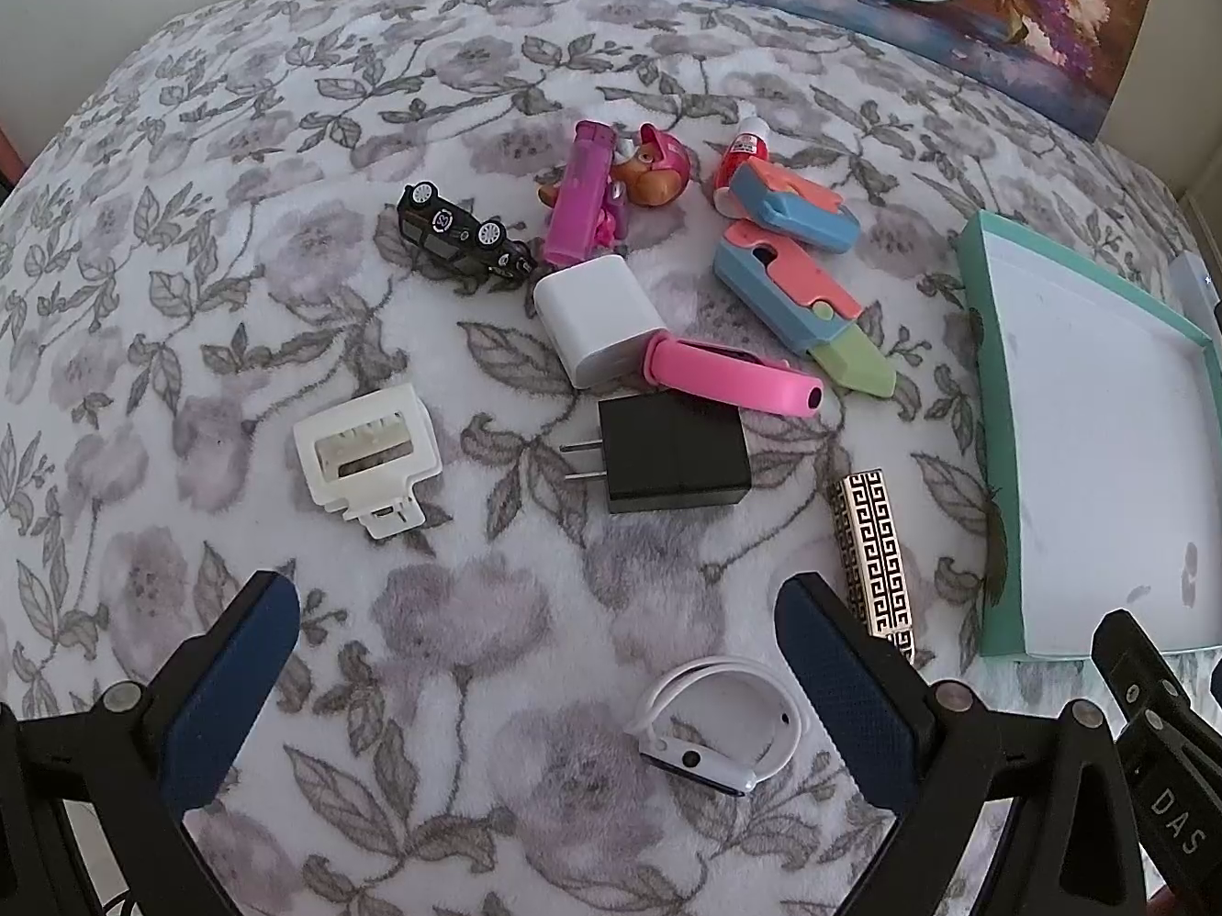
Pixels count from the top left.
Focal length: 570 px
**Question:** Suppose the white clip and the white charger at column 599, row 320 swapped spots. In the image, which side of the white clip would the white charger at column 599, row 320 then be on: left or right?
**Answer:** Left.

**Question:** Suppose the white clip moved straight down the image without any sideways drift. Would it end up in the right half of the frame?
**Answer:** No.

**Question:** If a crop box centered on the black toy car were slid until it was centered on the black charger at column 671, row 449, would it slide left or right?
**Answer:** Right.

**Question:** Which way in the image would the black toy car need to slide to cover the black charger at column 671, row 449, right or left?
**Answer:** Right.

